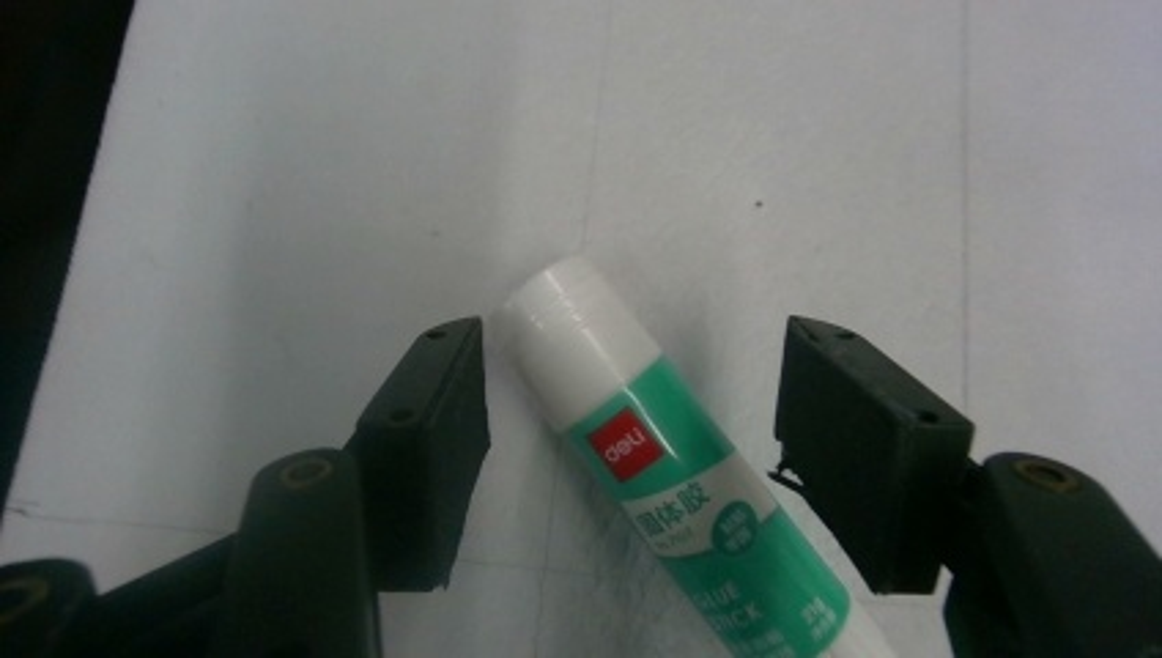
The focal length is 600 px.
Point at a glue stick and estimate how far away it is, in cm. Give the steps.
Pixel: (659, 505)
Edges: (635, 526), (735, 449)
Size in the image = √((735 - 635)² + (526 - 449)²) = 126 px
Physical size ≈ 2.3 cm
Distance = focal length · physical size / size in the image = 600 · 2.3 / 126 = 11.0 cm
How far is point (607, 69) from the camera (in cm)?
14.0
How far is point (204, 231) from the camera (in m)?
0.13
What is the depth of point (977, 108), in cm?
14.7
